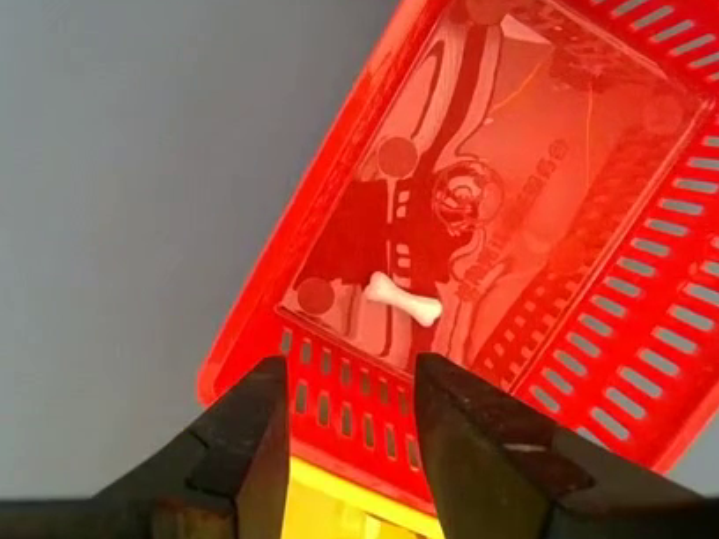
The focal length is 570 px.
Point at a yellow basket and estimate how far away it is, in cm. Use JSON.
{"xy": [344, 522], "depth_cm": 20.4}
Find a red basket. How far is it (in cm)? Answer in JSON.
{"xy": [584, 169], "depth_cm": 17.6}
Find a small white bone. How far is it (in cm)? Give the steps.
Location: (385, 293)
Edge pixels: (368, 282), (438, 316)
Size in pixels = √((438 - 368)² + (316 - 282)²) = 78 px
Actual size ≈ 2.5 cm
Depth = focal length · actual size / size in pixels = 570 · 2.5 / 78 = 18.3 cm
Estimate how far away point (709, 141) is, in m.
0.168
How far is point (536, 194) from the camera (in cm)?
17.8
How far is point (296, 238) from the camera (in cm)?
13.3
